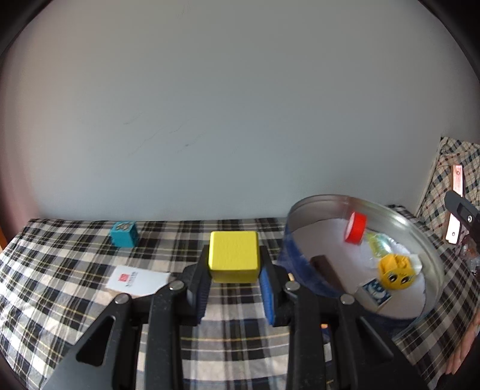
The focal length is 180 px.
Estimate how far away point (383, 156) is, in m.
0.336
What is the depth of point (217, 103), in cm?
26.5
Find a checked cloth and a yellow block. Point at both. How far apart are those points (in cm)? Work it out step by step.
Checked cloth: at (235, 349), depth ≈ 13.4 cm
Yellow block: at (234, 256), depth ≈ 9.8 cm
Gap across the image ≈ 10.9 cm
Depth gap = 13.4 - 9.8 = 3.6 cm
Total distance = √(gap across the image² + depth gap²) = √(10.9² + 3.6²) = 11.5 cm
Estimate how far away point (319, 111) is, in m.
0.282
